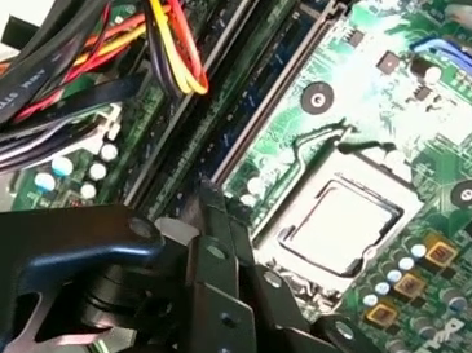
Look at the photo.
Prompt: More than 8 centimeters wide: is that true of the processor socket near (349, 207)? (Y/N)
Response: N

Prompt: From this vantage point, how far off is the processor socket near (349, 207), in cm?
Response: ~20.0 centimeters

